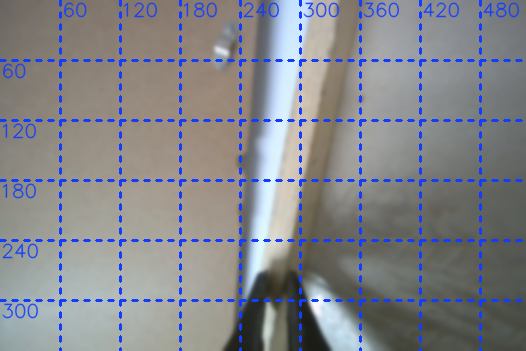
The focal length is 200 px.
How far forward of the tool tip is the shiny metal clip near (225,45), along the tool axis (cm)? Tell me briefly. 5.7 cm ahead.
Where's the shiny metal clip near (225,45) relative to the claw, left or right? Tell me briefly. Hmm, left.
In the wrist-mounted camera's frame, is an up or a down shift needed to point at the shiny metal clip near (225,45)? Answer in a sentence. Go up.
